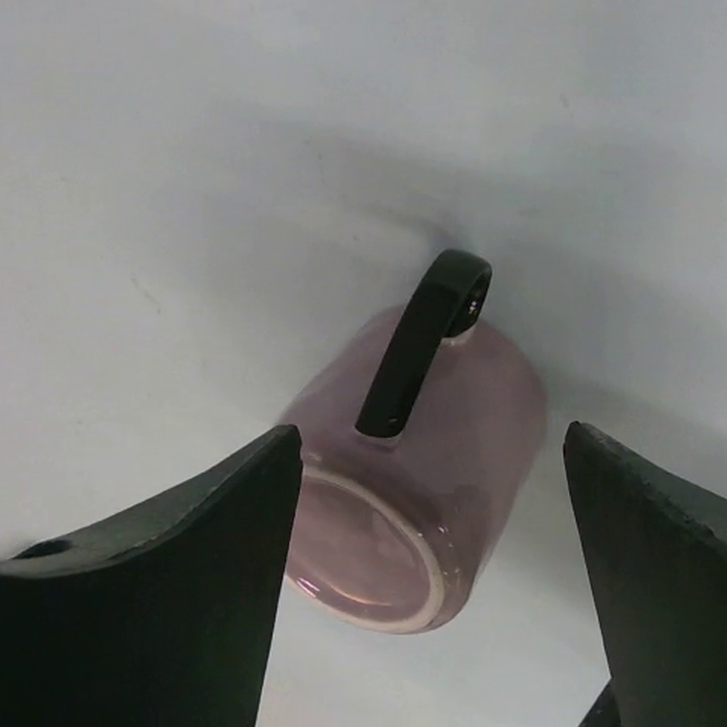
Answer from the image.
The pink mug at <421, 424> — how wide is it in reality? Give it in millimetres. Roughly 77 millimetres.
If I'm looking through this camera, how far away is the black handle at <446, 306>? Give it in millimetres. The camera is 175 millimetres from the black handle at <446, 306>.
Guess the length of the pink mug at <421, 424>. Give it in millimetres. About 124 millimetres, I think.
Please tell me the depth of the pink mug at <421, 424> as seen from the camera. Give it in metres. Looks like 0.17 metres.
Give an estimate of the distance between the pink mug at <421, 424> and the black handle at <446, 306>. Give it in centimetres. Best guess: 4 centimetres.
